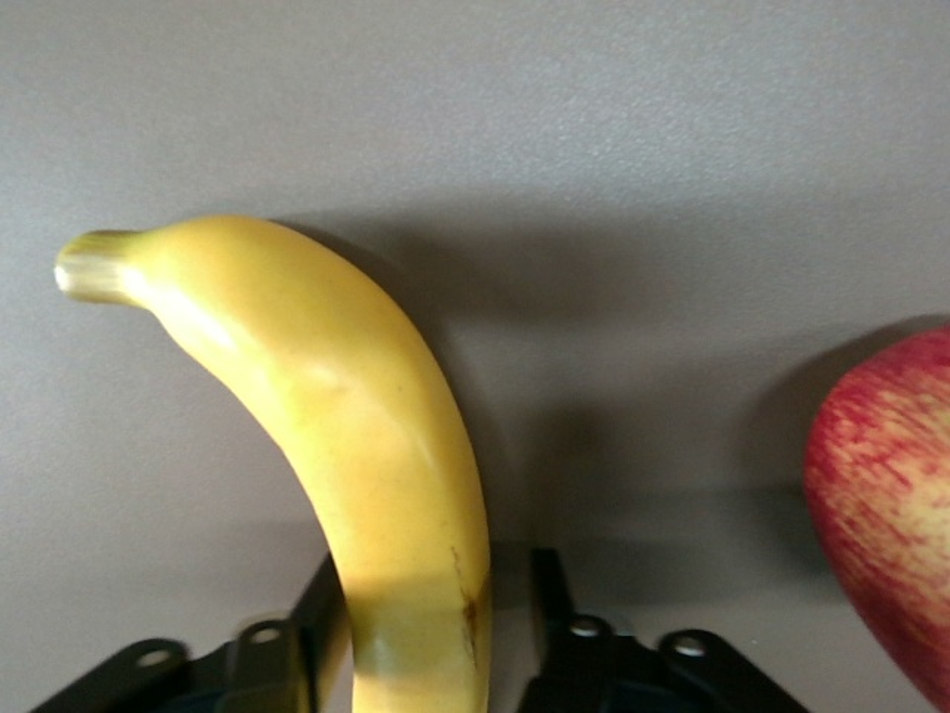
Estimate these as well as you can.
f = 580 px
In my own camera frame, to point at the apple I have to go up.
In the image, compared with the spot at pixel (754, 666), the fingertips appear higher.
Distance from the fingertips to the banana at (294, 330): 8.8 centimeters.
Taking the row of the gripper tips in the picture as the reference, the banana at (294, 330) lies above it.
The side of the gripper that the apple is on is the right.
